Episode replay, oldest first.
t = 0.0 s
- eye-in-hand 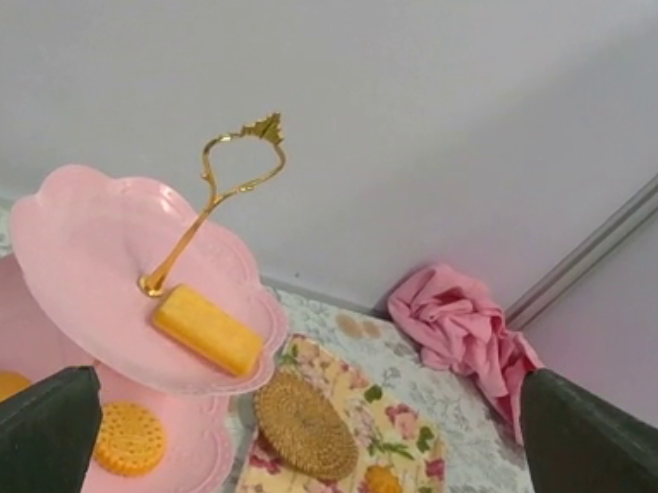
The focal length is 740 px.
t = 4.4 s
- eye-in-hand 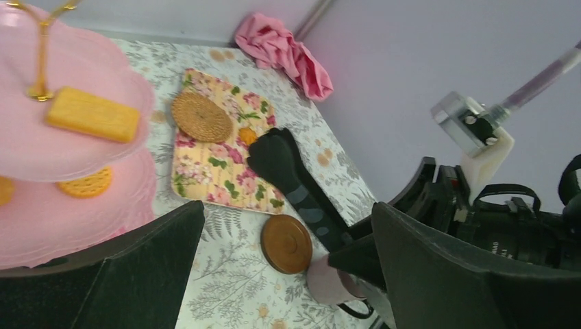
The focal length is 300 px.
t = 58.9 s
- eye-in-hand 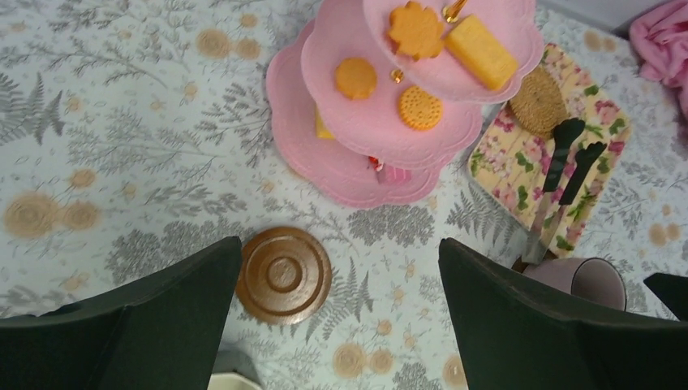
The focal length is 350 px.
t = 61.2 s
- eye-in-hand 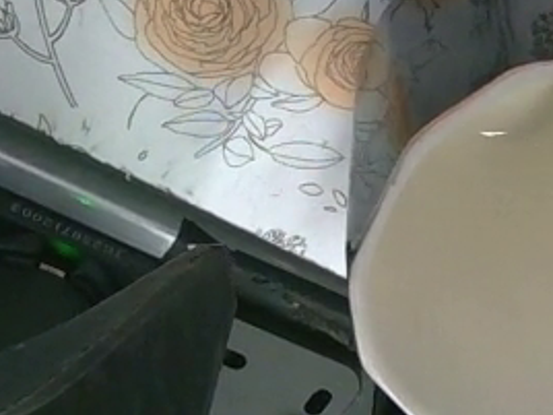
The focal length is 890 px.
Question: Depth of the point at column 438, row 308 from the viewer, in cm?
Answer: 16.2 cm

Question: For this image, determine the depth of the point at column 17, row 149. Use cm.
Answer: 26.0 cm

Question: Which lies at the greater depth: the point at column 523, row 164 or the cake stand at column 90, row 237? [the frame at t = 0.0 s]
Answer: The point at column 523, row 164

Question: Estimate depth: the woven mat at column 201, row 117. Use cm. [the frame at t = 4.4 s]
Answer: 54.5 cm

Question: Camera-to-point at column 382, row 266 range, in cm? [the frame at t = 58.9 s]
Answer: 43.7 cm

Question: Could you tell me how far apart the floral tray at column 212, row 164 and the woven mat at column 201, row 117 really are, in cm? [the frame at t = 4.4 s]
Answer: 9.3 cm

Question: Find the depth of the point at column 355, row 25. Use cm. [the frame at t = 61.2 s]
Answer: 23.7 cm

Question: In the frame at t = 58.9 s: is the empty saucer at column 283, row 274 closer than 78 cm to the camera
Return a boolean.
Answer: True

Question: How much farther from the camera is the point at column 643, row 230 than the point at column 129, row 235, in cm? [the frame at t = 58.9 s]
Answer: 21.6 cm

